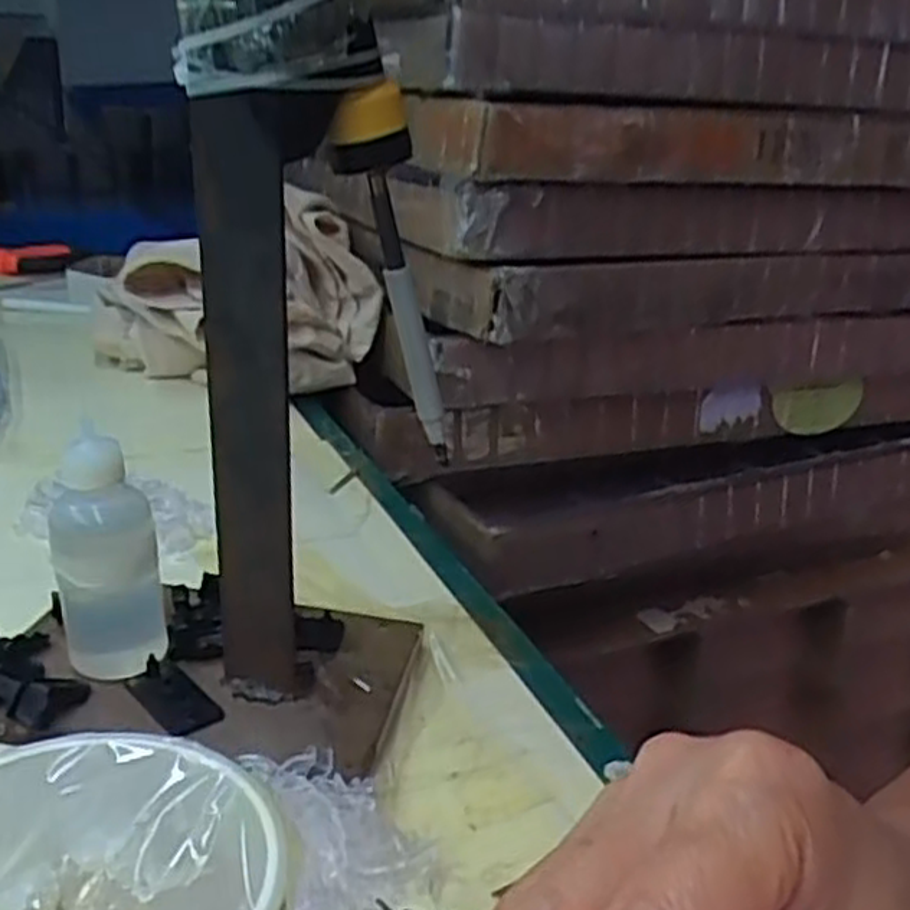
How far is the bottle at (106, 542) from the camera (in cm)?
34.9
